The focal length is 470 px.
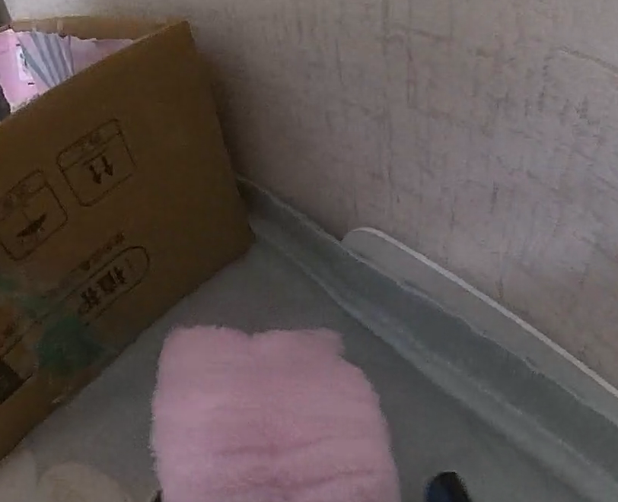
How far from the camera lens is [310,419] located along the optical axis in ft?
0.316

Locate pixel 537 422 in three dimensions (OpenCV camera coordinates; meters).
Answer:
(0.063, 0.044, 0.111)

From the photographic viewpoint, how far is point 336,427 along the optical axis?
9.6 cm

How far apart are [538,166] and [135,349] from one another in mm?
141

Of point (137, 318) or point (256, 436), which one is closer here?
point (256, 436)

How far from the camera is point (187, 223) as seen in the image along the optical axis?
158 mm

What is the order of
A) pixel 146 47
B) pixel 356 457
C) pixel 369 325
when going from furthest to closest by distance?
1. pixel 369 325
2. pixel 146 47
3. pixel 356 457

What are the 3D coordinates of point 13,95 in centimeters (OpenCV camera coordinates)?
(-23.3, -14.0, 31.1)

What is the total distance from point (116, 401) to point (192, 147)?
88 millimetres

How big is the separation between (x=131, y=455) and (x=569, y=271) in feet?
0.442

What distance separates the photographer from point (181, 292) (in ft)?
0.554

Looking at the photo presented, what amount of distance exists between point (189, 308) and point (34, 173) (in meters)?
0.079

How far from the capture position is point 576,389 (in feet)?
0.321

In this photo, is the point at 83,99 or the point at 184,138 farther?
the point at 184,138

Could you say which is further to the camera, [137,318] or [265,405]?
[137,318]

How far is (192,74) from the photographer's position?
135 millimetres

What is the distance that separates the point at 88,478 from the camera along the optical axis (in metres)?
0.125

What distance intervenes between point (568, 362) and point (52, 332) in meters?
0.150

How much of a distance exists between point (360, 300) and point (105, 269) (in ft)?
0.272

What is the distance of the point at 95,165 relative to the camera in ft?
0.400

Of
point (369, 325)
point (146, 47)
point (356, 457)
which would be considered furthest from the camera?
point (369, 325)

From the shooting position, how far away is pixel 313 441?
0.304 feet

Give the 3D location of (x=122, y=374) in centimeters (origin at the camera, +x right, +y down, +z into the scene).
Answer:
(-6.6, 4.1, 15.2)
